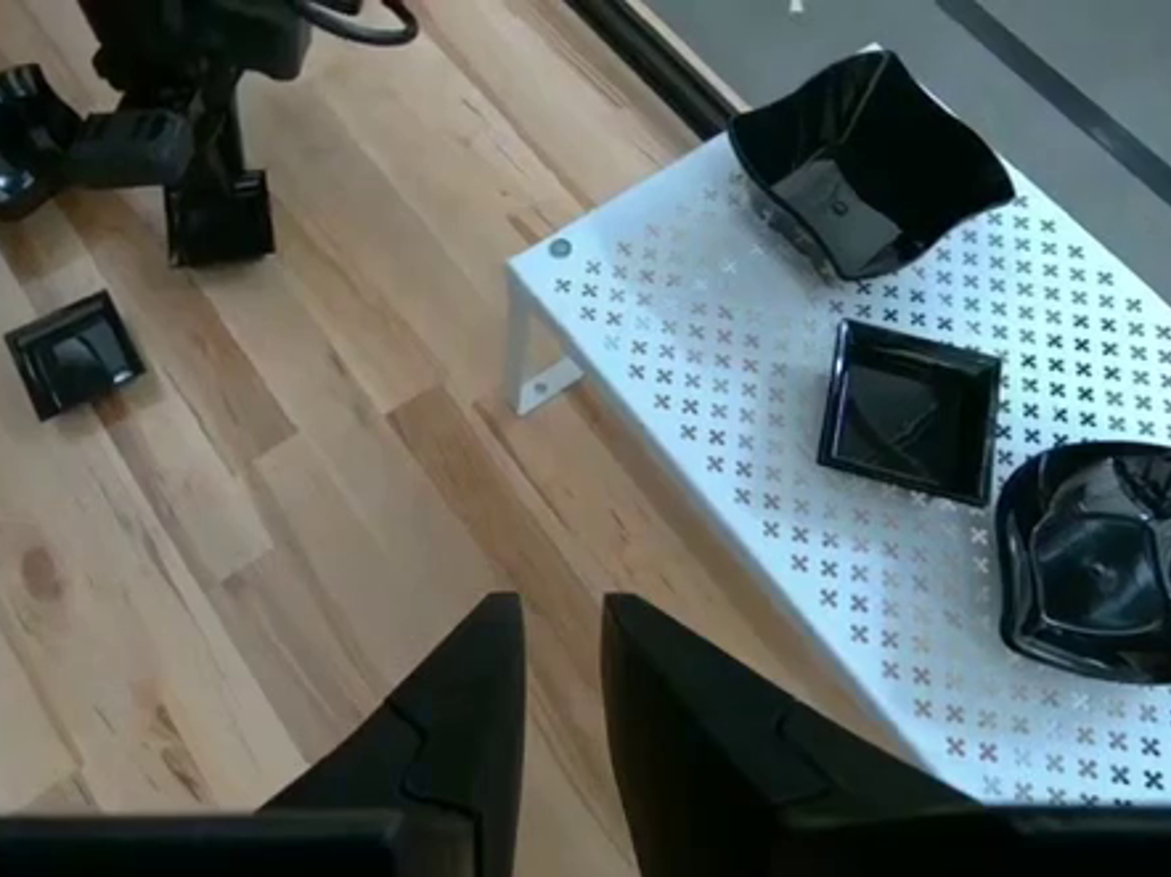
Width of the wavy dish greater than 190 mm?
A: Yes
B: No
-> B
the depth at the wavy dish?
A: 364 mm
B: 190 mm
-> A
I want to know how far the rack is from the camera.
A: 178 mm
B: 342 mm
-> B
